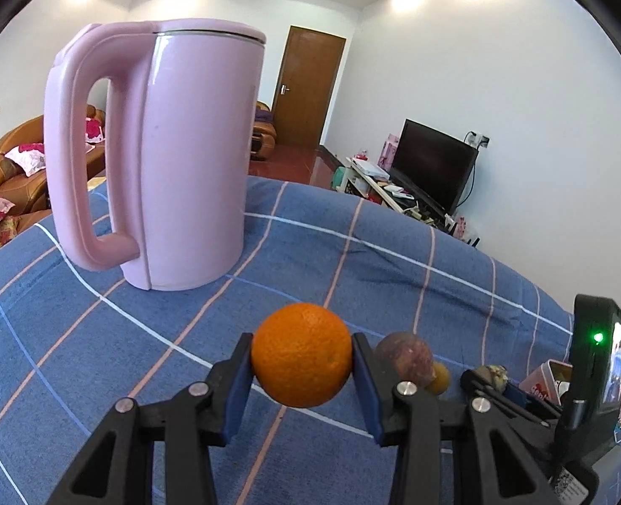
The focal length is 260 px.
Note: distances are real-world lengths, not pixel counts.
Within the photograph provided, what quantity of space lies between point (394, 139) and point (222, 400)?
7.586 feet

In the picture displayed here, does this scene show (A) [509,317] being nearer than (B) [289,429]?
No

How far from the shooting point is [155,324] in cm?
16.7

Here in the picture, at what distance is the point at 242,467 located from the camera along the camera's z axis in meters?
0.103

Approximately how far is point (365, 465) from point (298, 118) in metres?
4.320

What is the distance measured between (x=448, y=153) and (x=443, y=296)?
4.865ft

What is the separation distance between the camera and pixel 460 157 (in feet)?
4.135

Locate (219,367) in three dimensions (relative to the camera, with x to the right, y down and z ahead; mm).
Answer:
(-33, 41, 82)

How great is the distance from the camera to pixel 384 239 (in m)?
0.262

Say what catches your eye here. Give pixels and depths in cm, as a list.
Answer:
- tall pink kettle (162, 155): 14.0 cm
- blue checked cloth (99, 366): 12.0 cm

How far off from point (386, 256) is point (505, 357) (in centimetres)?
18.7

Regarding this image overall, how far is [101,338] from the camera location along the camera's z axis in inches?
5.43

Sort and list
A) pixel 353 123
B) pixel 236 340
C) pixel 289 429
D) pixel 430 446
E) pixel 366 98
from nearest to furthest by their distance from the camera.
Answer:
pixel 430 446 < pixel 289 429 < pixel 236 340 < pixel 366 98 < pixel 353 123

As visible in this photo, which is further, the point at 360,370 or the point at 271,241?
the point at 271,241

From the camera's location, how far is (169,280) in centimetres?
19.4

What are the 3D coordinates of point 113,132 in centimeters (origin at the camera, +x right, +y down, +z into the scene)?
(-12.8, -8.3, 12.0)

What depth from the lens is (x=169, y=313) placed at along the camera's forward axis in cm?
18.0

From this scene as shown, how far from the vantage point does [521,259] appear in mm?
987
